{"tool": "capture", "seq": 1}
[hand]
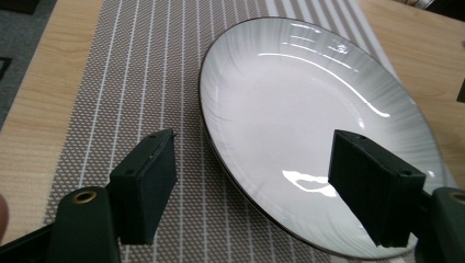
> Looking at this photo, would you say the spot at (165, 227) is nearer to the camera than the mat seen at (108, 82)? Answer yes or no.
yes
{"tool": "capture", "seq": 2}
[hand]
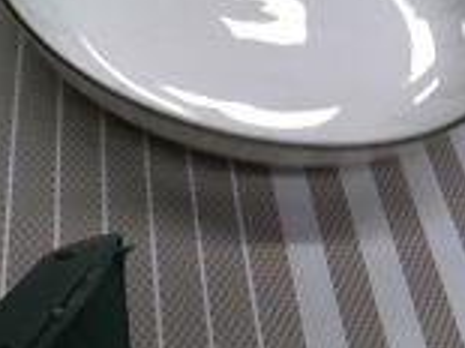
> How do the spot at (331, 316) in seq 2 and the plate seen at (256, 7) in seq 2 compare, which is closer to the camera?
the spot at (331, 316) in seq 2
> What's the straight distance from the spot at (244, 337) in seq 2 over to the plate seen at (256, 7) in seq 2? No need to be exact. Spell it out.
fourteen centimetres
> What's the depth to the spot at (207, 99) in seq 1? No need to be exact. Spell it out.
fourteen centimetres
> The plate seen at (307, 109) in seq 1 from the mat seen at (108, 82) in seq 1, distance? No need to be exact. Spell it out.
fifteen centimetres
